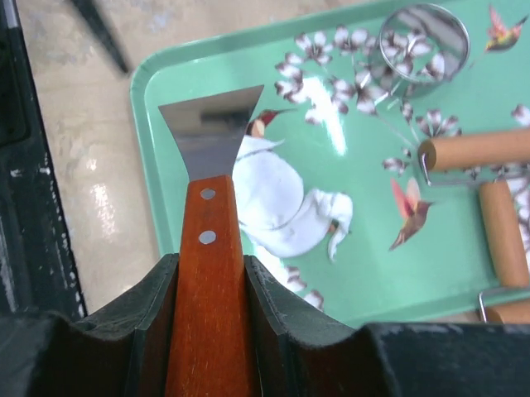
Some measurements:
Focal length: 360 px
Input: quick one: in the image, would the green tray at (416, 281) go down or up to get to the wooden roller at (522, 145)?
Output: Up
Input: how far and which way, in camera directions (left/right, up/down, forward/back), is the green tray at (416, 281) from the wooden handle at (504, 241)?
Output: Left 6.6 centimeters / down 3.9 centimeters / forward 2.1 centimeters
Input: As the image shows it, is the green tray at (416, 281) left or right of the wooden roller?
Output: Left
